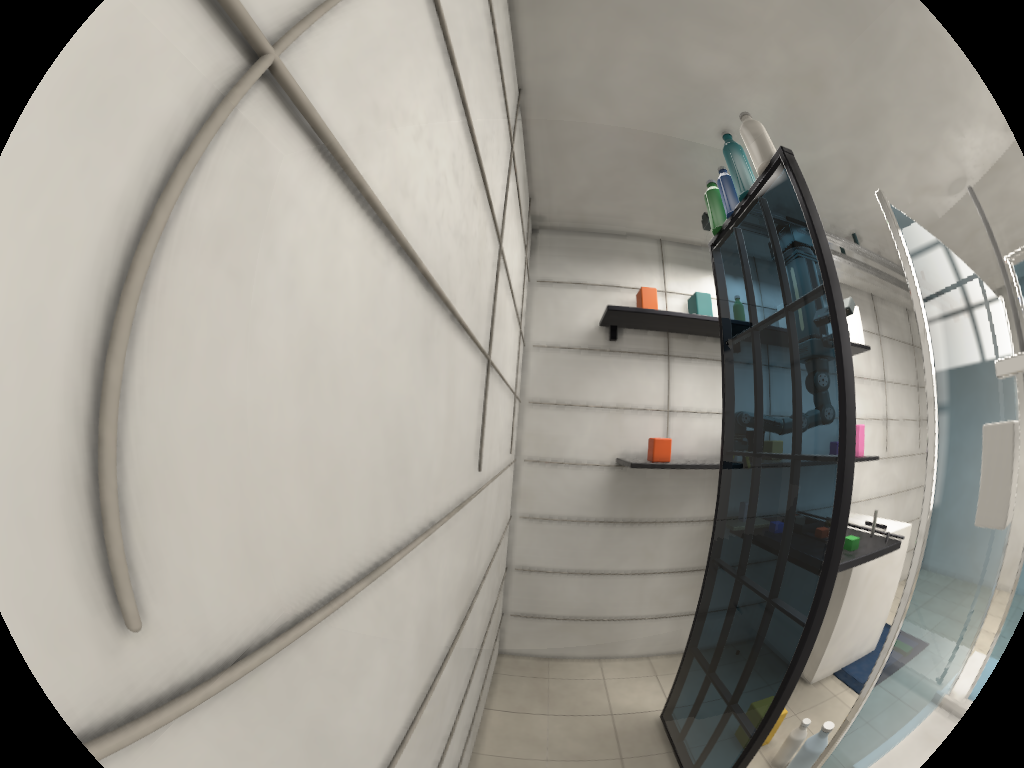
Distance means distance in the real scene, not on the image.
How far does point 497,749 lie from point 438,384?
59.38 inches

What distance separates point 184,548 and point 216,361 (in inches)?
3.37

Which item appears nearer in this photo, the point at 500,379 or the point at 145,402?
the point at 145,402

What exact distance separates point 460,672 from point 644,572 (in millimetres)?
1303

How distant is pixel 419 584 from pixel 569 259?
1822mm

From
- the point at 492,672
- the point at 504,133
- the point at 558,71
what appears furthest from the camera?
the point at 492,672

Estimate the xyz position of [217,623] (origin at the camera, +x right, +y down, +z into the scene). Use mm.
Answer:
(-143, 116, 88)

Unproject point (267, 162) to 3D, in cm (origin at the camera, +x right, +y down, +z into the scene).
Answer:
(-12.6, -11.4, 11.4)

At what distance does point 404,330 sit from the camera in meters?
0.32

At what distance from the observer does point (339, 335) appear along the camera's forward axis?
8.38 inches

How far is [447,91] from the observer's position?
0.32 metres

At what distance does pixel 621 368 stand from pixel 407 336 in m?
1.55

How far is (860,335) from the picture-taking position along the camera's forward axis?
135.9 cm

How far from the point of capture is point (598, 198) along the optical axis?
5.044 ft

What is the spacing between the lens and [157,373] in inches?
3.08

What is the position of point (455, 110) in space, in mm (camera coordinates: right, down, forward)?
(-81, -391, 367)

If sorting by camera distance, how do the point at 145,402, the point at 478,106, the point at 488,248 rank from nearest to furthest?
the point at 145,402
the point at 478,106
the point at 488,248

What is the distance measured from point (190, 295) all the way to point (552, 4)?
121.2 cm

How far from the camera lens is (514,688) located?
1217 millimetres

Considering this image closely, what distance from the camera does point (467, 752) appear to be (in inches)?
26.35

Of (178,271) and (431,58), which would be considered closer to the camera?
(178,271)

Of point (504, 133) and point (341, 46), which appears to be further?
point (504, 133)

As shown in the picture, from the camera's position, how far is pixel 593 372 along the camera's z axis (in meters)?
1.74
